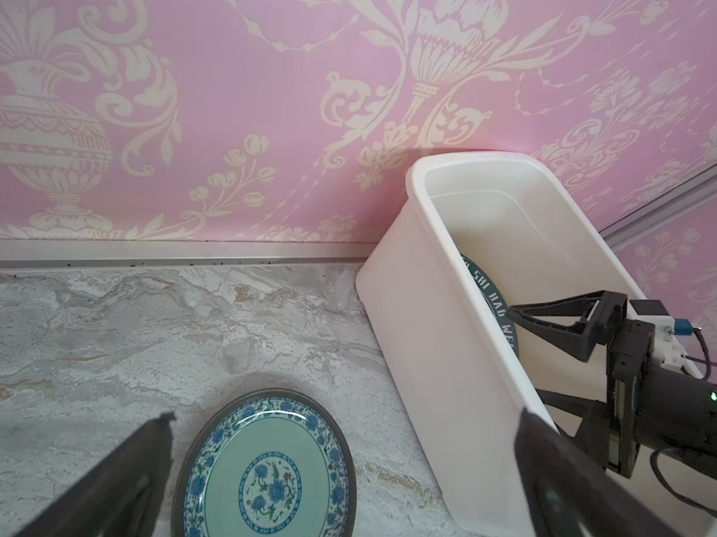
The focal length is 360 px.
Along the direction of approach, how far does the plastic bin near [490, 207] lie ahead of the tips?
14.2 in.
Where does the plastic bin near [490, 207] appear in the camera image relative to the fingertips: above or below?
Above.
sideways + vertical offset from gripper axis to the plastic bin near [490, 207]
7.7 in right, 3.7 in down.
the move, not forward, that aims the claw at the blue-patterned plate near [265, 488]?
2.5 in left, 9.1 in down.
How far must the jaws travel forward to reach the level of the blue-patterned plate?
4.6 in.
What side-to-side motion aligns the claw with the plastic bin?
7.7 in right.
